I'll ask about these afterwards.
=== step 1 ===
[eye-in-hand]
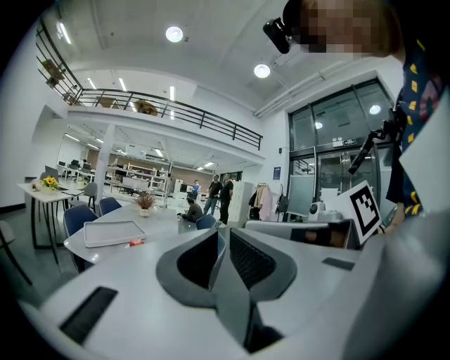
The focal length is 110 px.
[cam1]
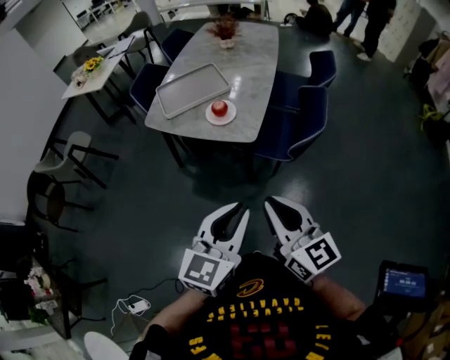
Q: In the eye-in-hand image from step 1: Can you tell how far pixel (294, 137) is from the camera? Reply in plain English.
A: The camera is 3.29m from pixel (294, 137).
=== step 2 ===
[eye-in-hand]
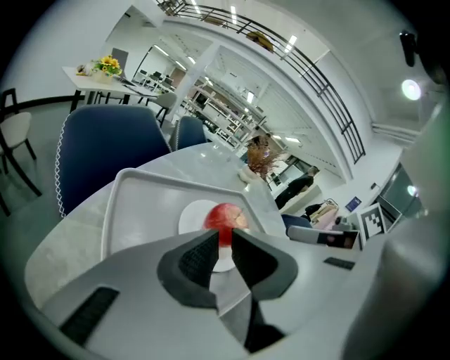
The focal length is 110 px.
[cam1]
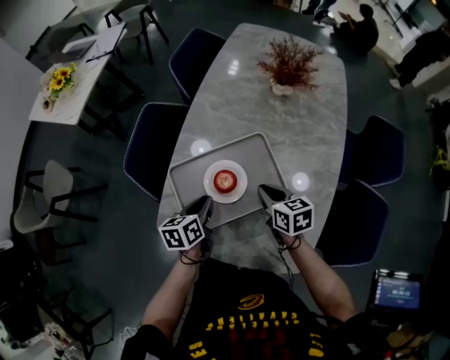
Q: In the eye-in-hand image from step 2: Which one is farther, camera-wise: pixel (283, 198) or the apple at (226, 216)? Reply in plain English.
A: The more distant is pixel (283, 198).
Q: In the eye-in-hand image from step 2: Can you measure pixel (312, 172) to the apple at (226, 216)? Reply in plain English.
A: About 2.81m.
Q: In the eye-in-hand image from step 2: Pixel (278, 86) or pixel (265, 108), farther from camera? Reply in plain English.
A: Pixel (265, 108) is deeper.
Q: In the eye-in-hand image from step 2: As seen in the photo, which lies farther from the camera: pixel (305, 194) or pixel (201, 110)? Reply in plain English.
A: It's pixel (305, 194).
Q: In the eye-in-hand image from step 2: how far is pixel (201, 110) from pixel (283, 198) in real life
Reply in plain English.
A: Best guess: 2.92m.
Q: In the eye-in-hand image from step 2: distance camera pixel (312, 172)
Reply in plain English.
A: Roughly 2.09m.
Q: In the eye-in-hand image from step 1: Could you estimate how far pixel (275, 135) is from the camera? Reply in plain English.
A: I'd estimate 3.67m.
